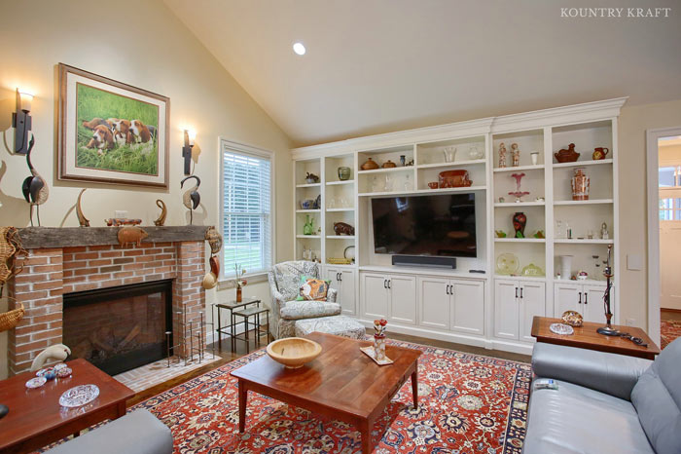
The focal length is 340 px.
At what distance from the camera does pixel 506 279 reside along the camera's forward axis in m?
3.82

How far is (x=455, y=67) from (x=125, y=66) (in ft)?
10.8

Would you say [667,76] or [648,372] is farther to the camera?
[667,76]

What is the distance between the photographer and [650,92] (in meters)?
3.35

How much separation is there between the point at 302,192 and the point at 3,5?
3729 mm

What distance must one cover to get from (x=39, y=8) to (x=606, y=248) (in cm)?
568

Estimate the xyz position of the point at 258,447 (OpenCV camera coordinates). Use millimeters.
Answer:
(-514, 1378, 2135)

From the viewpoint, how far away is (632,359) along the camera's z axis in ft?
6.70

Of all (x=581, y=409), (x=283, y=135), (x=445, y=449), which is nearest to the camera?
(x=581, y=409)

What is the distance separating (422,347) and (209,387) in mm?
2267

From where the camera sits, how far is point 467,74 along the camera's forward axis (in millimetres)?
3570

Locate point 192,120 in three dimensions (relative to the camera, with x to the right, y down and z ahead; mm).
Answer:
(-1701, -1221, 3914)

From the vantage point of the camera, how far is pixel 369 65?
12.4 feet

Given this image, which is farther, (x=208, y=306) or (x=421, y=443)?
(x=208, y=306)

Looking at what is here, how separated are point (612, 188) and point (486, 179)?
122 centimetres

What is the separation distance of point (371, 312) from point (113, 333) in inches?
115

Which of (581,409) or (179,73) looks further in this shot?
(179,73)

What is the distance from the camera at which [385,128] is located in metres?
4.68

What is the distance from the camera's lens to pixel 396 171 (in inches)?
190

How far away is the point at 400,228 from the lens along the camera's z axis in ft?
15.0

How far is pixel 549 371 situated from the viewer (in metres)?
2.12

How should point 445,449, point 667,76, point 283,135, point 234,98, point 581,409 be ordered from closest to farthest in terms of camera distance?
point 581,409 < point 445,449 < point 667,76 < point 234,98 < point 283,135

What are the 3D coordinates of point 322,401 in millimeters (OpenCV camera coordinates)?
(-100, 970, 1896)
